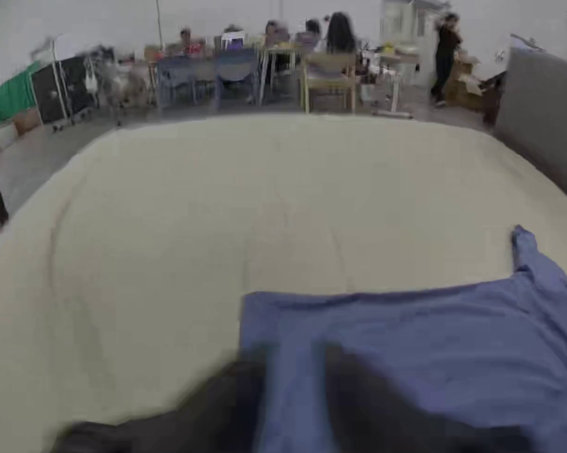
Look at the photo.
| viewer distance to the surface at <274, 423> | 23.6 centimetres. |
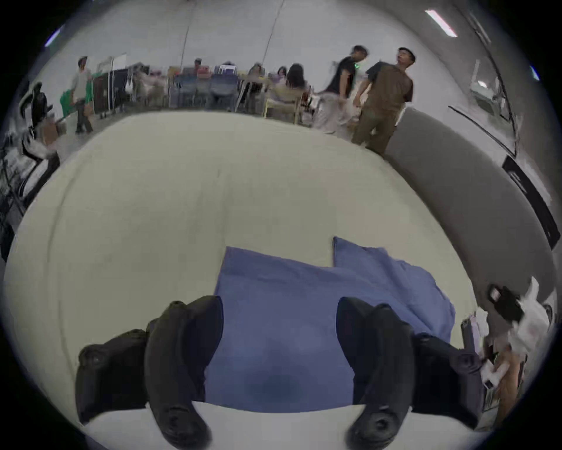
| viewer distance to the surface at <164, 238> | 23.5 centimetres. |
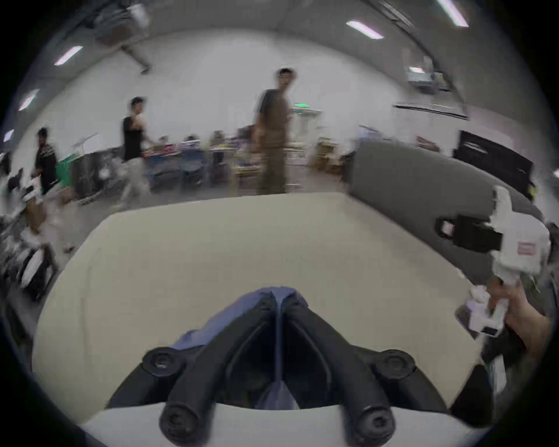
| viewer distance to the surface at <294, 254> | 63.9 centimetres. |
